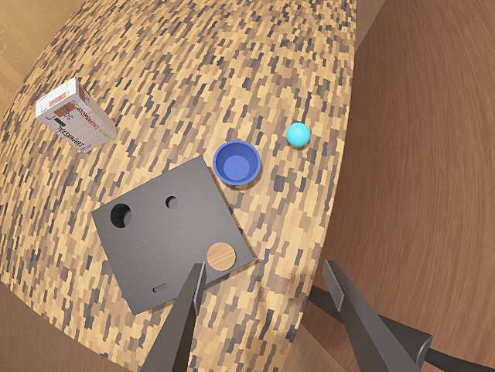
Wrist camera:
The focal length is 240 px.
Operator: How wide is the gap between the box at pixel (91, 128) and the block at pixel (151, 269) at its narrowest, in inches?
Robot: 5
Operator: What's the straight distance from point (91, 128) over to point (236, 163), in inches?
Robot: 10
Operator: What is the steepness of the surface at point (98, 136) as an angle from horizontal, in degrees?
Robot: 90
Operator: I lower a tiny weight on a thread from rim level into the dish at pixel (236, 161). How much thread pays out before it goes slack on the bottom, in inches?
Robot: 1
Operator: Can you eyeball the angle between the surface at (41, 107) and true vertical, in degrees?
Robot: 89
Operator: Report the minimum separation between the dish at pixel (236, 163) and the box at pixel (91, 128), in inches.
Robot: 7
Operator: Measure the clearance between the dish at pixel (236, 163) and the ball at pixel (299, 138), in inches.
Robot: 2
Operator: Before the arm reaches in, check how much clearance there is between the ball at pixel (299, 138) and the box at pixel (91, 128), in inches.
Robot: 12
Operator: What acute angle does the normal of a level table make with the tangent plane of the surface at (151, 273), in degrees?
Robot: 90
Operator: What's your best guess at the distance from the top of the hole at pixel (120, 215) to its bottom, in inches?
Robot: 2
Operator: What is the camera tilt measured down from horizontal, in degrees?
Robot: 76
